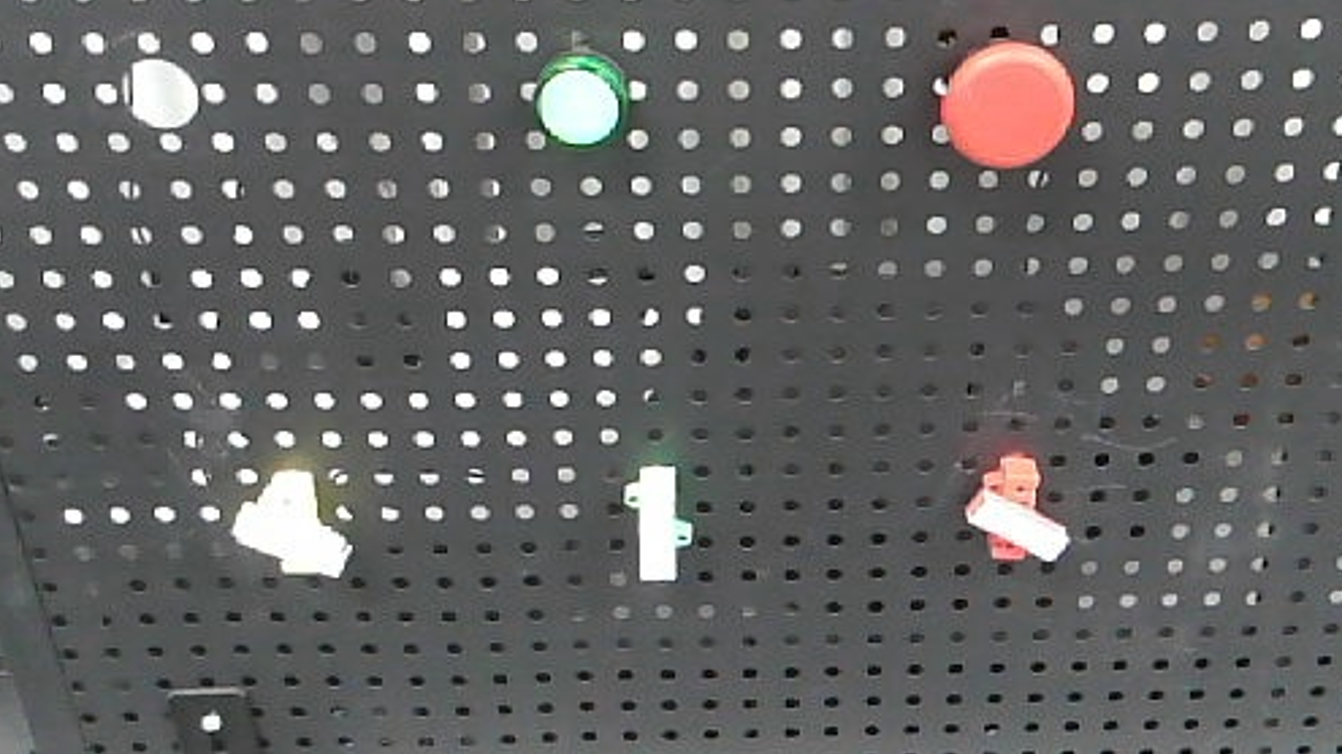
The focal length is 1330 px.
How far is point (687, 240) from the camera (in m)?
0.43
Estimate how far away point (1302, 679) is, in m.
0.53
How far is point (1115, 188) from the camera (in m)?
0.43
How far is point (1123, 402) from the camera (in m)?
0.46
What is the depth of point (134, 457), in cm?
46.8
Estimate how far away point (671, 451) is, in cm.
46.7
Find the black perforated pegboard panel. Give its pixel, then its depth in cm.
(521, 215), 42.2 cm
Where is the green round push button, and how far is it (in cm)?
(581, 98), 39.4 cm
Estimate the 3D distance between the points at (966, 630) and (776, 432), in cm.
11.6
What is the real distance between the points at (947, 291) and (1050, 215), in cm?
4.2
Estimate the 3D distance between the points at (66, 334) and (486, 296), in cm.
14.2
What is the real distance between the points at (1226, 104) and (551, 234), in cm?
21.7
